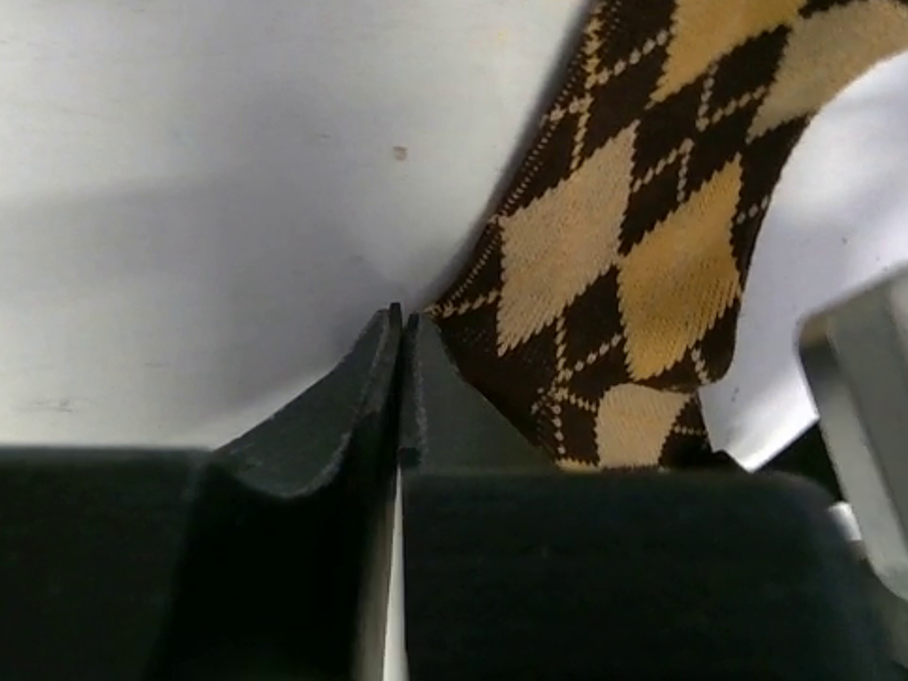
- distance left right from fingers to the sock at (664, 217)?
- 6.3 cm right
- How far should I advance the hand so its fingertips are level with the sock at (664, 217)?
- around 4.1 cm
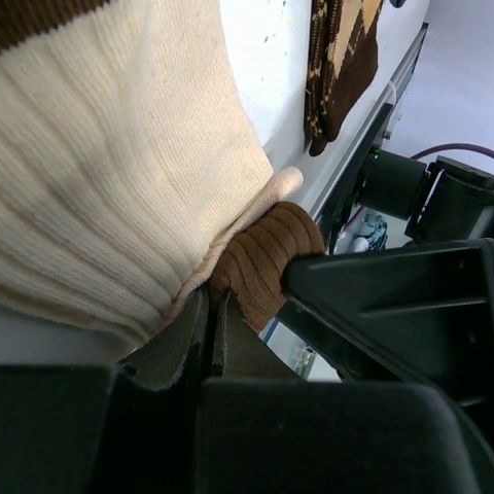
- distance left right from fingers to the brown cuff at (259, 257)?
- 1.6 cm right
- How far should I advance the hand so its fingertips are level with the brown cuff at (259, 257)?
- around 1.2 cm
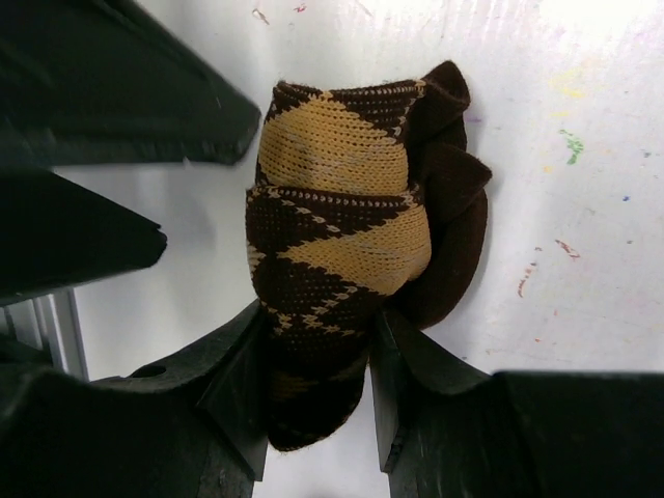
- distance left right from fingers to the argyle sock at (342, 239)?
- 0.6 cm right
